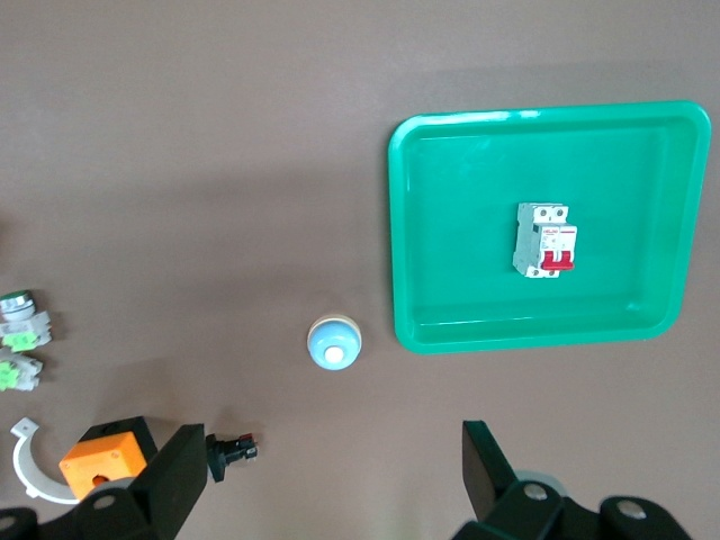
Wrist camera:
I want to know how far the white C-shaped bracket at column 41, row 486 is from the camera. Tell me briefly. Maybe 56.1 cm.
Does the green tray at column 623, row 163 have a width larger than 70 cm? No
